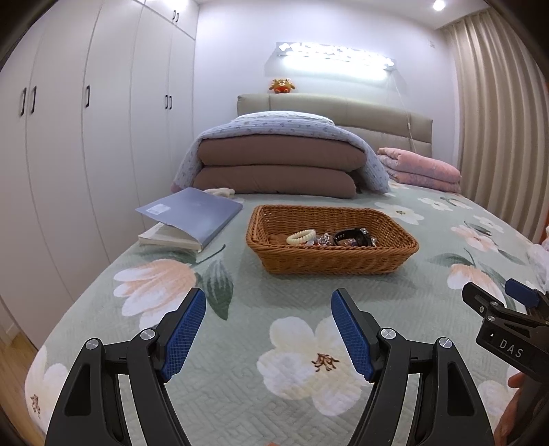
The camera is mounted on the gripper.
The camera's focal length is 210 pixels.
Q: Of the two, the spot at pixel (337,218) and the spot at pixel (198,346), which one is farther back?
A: The spot at pixel (337,218).
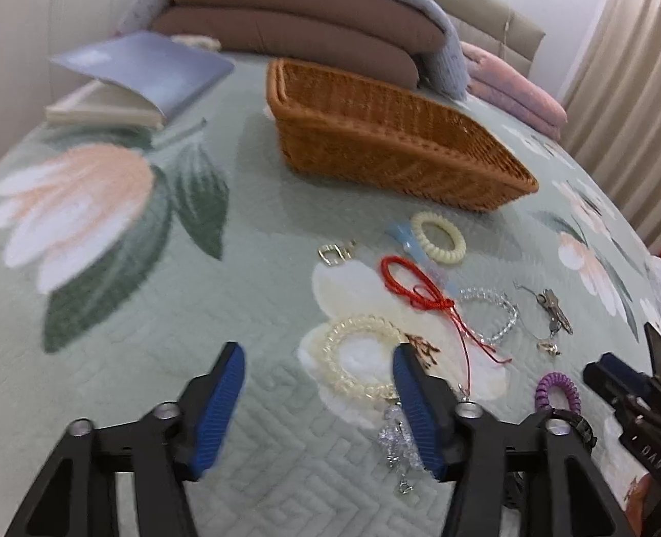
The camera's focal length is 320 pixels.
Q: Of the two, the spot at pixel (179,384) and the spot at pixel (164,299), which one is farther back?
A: The spot at pixel (164,299).
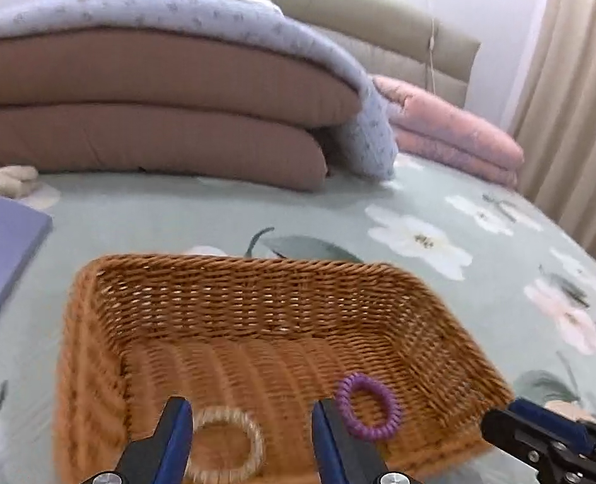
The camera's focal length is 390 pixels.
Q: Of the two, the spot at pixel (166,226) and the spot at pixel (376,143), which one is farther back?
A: The spot at pixel (376,143).
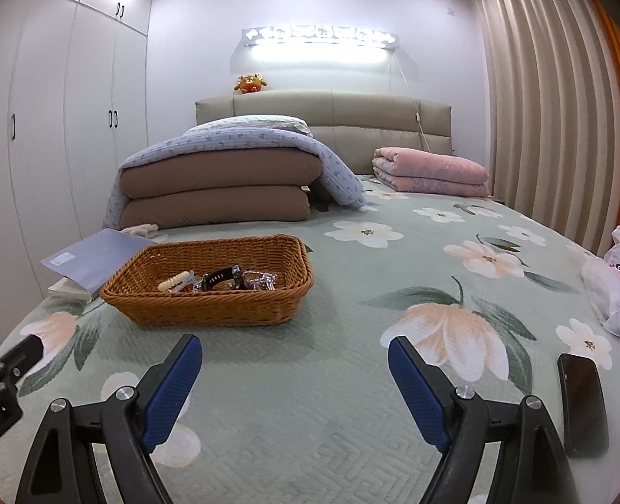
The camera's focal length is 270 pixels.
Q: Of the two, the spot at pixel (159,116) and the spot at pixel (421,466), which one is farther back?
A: The spot at pixel (159,116).
